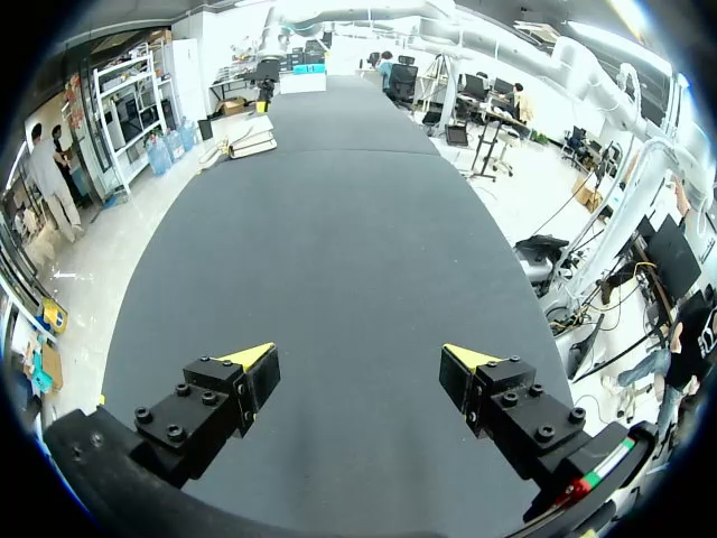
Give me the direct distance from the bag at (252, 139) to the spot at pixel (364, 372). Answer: 61.8 cm
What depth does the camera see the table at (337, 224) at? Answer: 38.1 cm
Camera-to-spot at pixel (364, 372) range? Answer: 23.7 cm
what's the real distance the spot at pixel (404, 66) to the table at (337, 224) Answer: 436.5 cm
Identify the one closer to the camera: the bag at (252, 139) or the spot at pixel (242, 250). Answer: the spot at pixel (242, 250)
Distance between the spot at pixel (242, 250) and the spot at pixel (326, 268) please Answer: 13.9 cm
